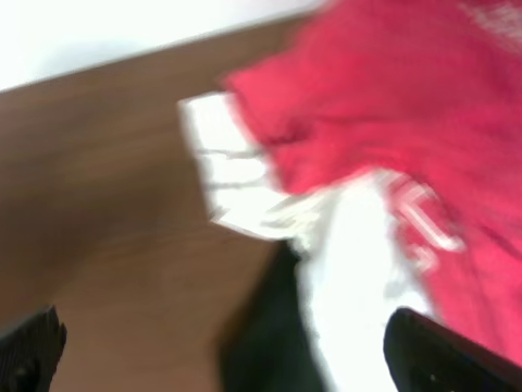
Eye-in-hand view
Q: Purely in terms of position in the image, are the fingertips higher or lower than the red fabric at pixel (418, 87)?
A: Lower.
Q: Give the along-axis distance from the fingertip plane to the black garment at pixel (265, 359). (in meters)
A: 0.114 m.
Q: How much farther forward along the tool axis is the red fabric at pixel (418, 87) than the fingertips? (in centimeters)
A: 24.1 cm.
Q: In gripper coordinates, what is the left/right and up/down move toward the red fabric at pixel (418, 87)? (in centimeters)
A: Right: 16.5 cm / up: 3.0 cm.
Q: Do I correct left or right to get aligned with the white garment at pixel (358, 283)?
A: Right.
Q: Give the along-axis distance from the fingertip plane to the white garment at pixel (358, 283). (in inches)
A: 5.5 in.
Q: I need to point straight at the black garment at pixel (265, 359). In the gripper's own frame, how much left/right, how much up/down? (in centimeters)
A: Right: 3.1 cm / down: 14.6 cm.
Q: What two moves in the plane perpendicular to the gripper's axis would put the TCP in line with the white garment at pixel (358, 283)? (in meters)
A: Right: 0.099 m / down: 0.096 m.
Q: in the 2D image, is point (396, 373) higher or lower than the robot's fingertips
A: Lower.
